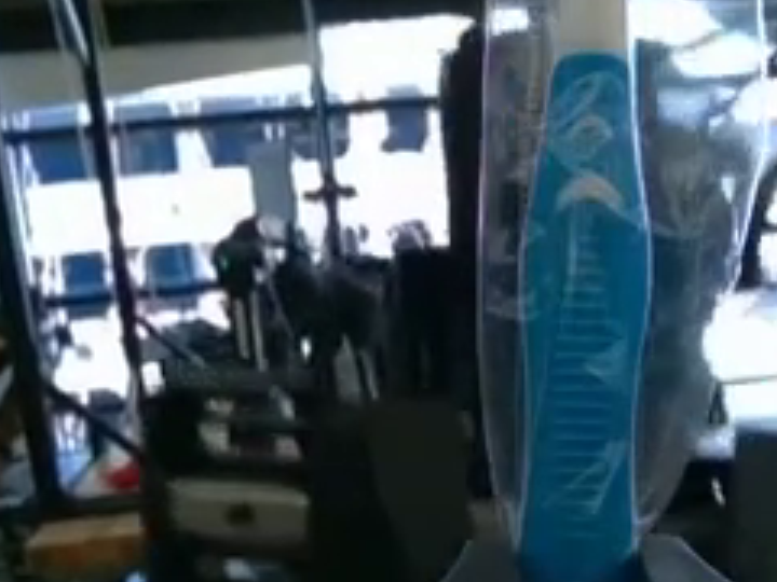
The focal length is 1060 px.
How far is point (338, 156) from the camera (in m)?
4.001
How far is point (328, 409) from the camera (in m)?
0.201
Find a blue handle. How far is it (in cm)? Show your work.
Pixel: (584, 227)
Endpoints: (524, 370), (638, 372)
Apparent span = √((638 - 524)² + (372 - 370)²) = 114 px
Actual span ≈ 1.1 cm
Distance from the camera = focal length · actual span / apparent span = 1060 · 1.1 / 114 = 10.2 cm
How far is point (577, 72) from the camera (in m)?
0.105
